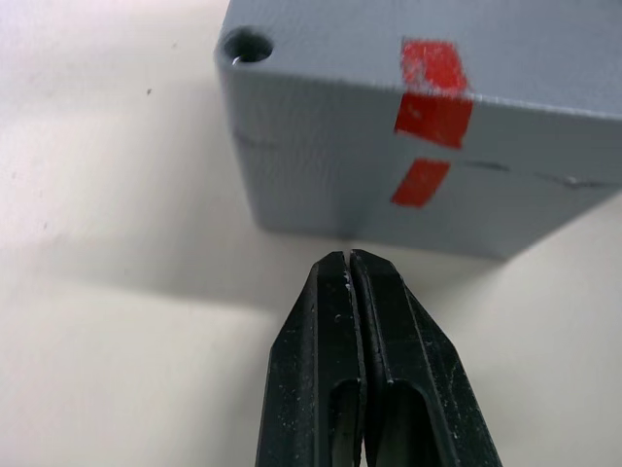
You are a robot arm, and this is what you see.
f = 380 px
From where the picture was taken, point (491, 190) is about 75 millimetres away.
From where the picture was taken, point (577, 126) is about 60 millimetres away.
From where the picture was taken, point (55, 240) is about 103 millimetres away.
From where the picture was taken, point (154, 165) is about 114 millimetres away.
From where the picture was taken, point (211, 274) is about 100 millimetres away.
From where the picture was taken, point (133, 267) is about 100 millimetres away.
